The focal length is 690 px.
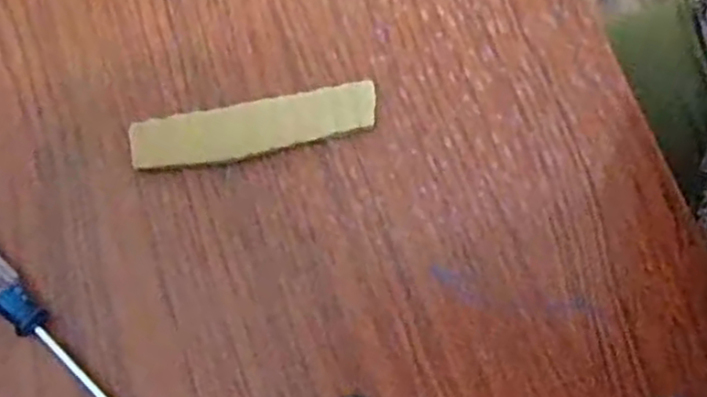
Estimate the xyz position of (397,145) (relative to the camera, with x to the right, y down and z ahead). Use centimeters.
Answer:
(1.6, -1.9, 24.8)

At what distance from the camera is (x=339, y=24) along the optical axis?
0.854 feet

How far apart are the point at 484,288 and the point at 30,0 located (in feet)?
0.656

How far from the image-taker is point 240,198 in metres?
0.241

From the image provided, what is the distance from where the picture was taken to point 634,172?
0.799ft

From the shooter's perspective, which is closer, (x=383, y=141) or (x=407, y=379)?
(x=407, y=379)

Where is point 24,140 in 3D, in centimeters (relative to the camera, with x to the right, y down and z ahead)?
(-11.8, -2.1, 24.7)

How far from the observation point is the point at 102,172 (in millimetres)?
245

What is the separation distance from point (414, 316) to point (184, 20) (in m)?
0.141

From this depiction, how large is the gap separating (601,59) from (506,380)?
12.3cm

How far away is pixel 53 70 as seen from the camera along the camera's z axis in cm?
25.6

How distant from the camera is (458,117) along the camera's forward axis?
252 millimetres

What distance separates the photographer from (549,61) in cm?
25.8

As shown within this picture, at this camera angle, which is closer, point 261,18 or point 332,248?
point 332,248

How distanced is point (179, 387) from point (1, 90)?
0.419 feet

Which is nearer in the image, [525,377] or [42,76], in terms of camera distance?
[525,377]

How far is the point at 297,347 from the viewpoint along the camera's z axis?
0.753ft

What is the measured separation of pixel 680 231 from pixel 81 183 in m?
0.211

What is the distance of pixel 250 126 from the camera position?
0.799ft

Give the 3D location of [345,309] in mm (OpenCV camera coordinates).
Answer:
(-3, 38, 233)
